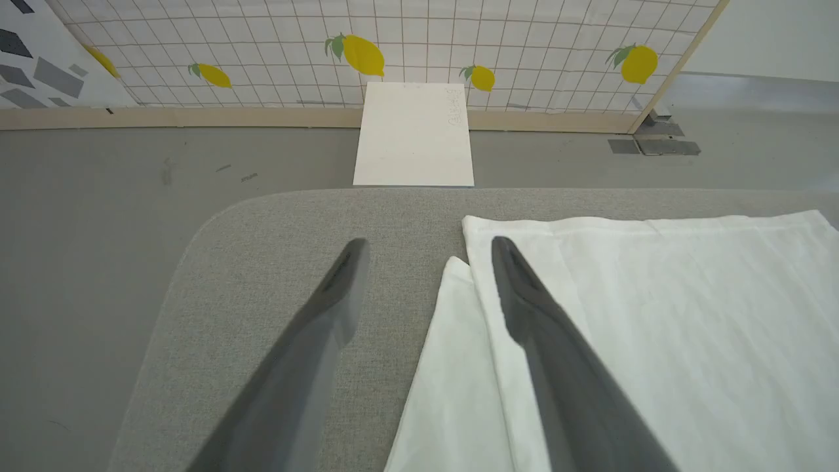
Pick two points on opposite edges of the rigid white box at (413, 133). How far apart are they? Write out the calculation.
True span ≈ 21.9 cm
Edge pixels: (359, 133), (468, 134)
Span in the image = √((468 - 359)² + (134 - 133)²) = 109 px
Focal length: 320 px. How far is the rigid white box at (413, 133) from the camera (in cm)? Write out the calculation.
Distance from the camera = focal length × true span / span in the image = 320 × 21.9 / 109 = 64.3 cm
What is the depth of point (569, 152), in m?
0.822
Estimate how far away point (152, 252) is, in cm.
68.0
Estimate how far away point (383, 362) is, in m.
0.228
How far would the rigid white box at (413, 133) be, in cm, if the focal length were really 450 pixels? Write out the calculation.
Distance from the camera = focal length × true span / span in the image = 450 × 21.9 / 109 = 90.4 cm
